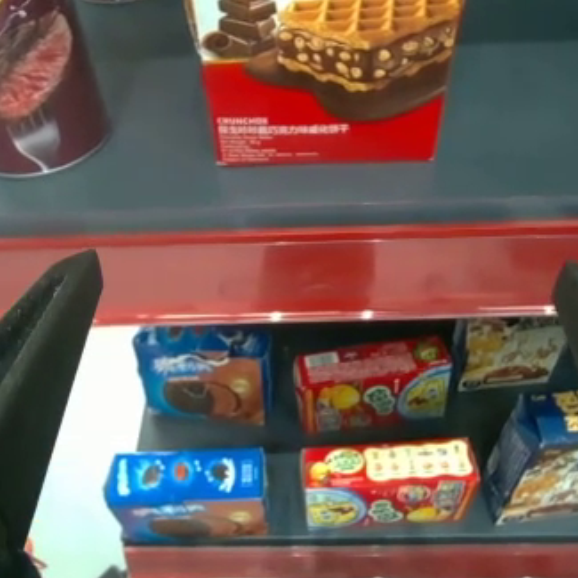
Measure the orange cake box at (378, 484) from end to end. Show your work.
Actual size ≈ 15.0 cm
Edges: (305, 489), (479, 478)
Size in the image = √((479 − 305)² + (489 − 478)²) = 174 px
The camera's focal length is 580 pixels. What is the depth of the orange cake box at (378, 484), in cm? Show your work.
Depth = focal length × actual size / size in the image = 580 × 15.0 / 174 = 50.0 cm
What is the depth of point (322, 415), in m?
0.598
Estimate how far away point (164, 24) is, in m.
0.351
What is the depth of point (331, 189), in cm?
24.3
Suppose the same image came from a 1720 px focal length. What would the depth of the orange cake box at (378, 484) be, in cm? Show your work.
Depth = focal length × actual size / size in the image = 1720 × 15.0 / 174 = 148.3 cm
